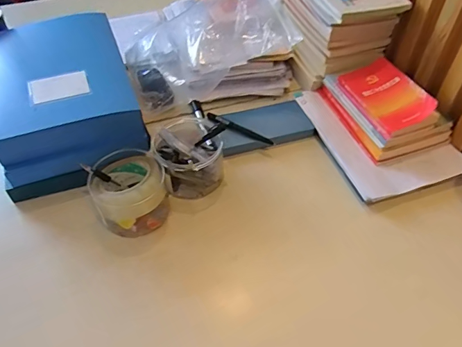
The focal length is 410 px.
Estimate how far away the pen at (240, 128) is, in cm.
80.4
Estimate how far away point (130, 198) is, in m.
0.63
